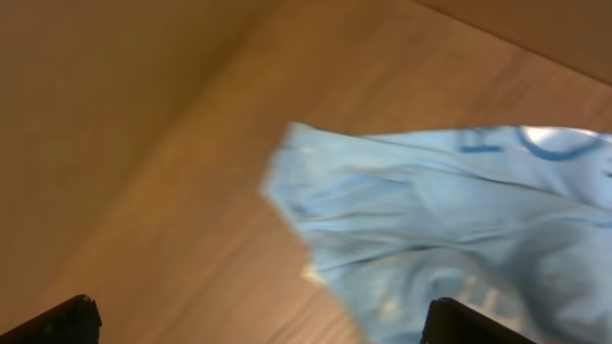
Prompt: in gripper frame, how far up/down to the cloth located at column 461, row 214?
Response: down by 6.9 cm

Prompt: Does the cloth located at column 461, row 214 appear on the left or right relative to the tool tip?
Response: right

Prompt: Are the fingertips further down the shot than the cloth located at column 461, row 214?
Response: yes

